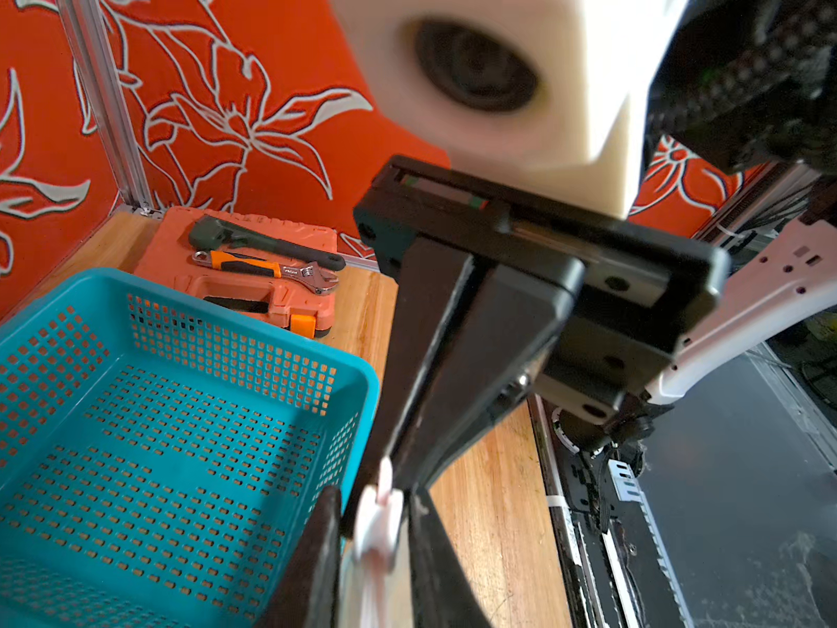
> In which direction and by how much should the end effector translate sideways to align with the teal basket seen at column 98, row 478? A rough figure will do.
Left: 28 centimeters
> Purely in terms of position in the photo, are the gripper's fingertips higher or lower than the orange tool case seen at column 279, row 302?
Lower
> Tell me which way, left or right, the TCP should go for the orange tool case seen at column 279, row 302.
Left
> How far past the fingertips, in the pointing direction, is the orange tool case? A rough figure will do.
37 centimeters
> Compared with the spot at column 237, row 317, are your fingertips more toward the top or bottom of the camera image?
Bottom
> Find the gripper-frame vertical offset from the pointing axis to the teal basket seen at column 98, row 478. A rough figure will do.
Down: 22 centimeters
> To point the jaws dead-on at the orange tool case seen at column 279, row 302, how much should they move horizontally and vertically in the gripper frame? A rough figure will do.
Left: 13 centimeters, down: 13 centimeters
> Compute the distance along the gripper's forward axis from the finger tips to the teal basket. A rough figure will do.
18 centimeters
